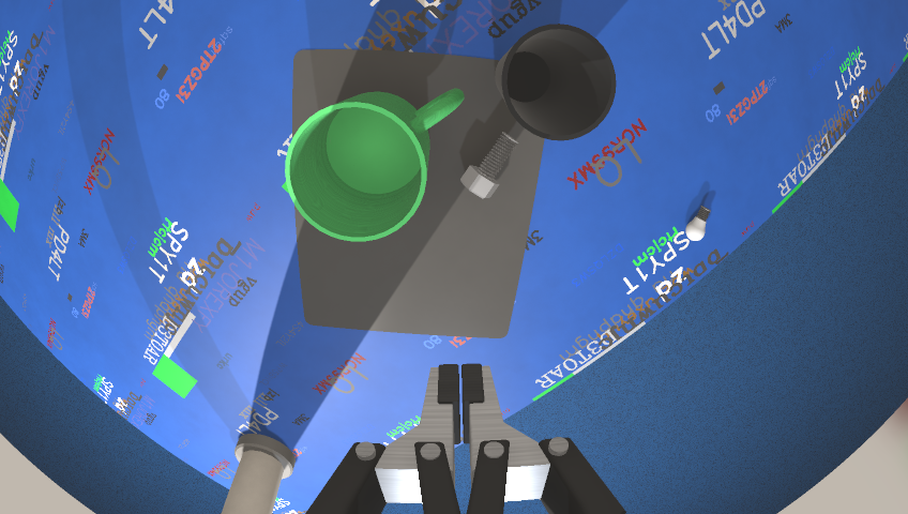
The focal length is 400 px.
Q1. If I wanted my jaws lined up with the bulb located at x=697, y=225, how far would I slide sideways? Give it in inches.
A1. 9.1 inches right

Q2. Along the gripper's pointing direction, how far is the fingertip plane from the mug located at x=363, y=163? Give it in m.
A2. 0.227 meters

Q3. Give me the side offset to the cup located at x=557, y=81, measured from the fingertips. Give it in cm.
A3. 7.6 centimeters right

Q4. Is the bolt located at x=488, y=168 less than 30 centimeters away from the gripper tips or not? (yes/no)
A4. yes

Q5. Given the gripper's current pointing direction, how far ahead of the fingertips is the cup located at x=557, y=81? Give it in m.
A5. 0.218 meters

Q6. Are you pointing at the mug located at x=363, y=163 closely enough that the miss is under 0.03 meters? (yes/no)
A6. no

